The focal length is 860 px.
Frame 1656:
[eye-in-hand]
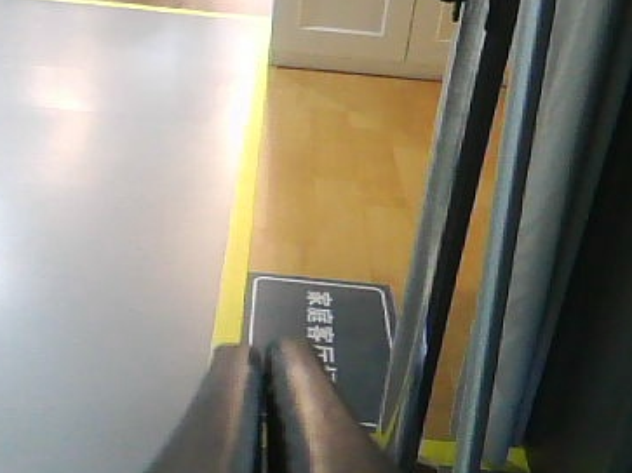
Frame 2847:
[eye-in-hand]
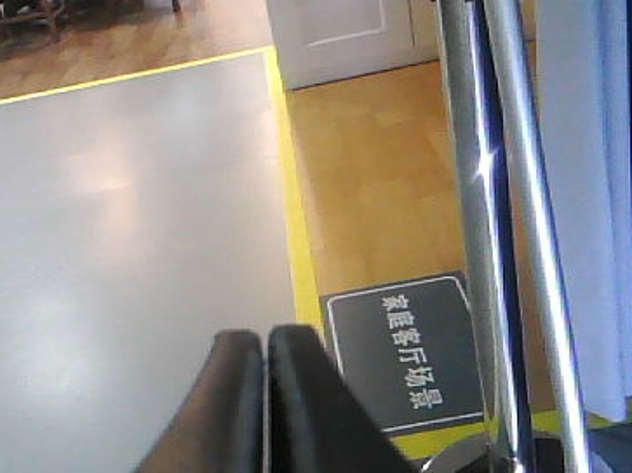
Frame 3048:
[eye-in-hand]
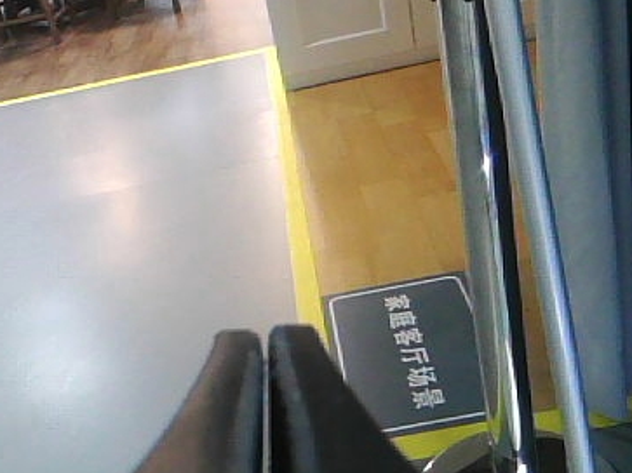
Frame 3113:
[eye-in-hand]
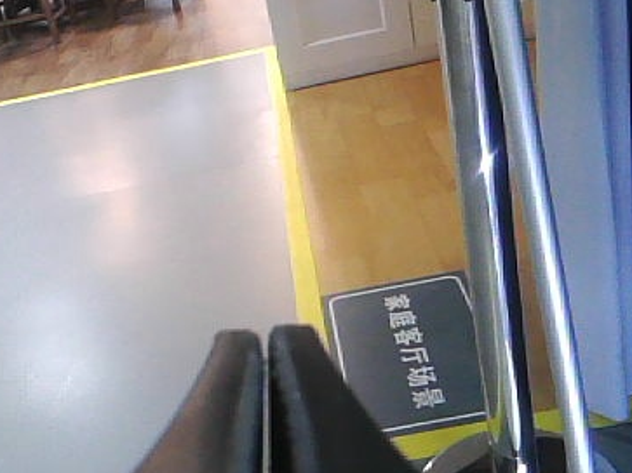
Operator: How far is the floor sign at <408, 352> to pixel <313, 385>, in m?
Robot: 1.6 meters
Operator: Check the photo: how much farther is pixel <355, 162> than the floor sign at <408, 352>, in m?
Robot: 0.7 meters
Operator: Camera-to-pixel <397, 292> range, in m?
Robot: 1.8 meters
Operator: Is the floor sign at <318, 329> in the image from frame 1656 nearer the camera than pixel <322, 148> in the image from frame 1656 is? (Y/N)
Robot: Y
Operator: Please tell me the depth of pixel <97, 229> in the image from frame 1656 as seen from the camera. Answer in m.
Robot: 2.0 meters
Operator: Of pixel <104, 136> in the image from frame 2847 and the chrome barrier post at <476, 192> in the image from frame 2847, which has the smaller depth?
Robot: The chrome barrier post at <476, 192> in the image from frame 2847
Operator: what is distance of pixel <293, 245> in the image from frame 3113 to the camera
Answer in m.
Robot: 2.1 meters
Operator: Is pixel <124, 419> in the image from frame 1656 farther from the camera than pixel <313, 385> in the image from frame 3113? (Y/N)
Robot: Y
